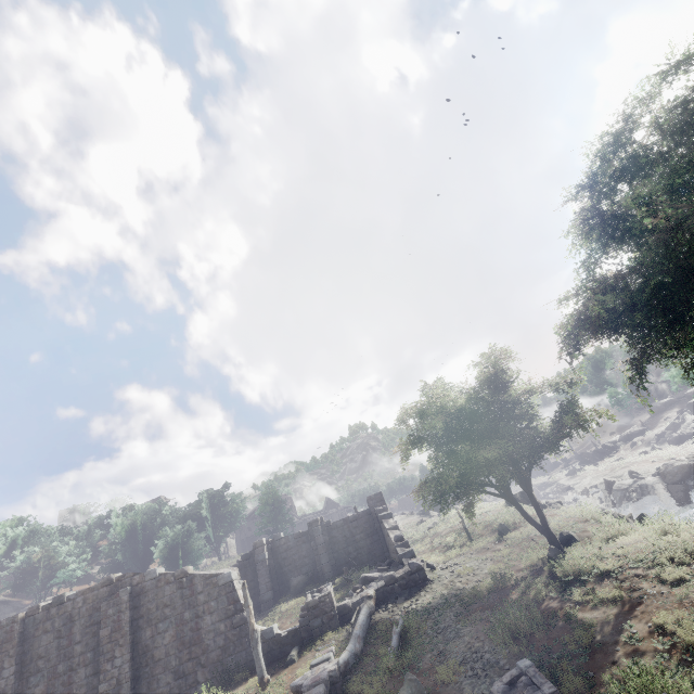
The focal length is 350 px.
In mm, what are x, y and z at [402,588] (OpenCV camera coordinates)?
(2723, 11766, 16922)

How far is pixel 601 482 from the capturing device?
53250 millimetres

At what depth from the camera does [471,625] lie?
12.0m

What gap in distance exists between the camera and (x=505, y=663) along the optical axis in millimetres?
9414

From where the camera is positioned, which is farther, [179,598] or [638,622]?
[179,598]

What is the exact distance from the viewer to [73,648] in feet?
53.1

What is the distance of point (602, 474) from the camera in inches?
2213

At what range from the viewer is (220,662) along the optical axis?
617 inches

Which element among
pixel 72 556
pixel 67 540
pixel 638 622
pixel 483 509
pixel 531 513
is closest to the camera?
pixel 638 622

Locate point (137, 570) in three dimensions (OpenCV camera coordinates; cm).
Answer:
(-2982, 3182, 4931)

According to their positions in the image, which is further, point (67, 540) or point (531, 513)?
point (67, 540)

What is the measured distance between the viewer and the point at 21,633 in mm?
16406

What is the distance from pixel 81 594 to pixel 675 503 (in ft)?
174

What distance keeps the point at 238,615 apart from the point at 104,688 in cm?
591

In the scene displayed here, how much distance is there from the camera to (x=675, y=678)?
6.62m

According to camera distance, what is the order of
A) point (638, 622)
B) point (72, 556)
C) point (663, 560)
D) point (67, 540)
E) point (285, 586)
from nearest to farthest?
point (638, 622)
point (663, 560)
point (285, 586)
point (72, 556)
point (67, 540)

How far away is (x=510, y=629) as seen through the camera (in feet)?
34.0

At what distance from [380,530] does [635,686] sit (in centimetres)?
2135

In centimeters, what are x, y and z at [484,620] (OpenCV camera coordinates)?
(473, 945, 1198)

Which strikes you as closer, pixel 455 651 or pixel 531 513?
pixel 455 651

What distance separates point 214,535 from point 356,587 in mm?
45062

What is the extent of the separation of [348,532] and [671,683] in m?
22.3

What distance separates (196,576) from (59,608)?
6.64m
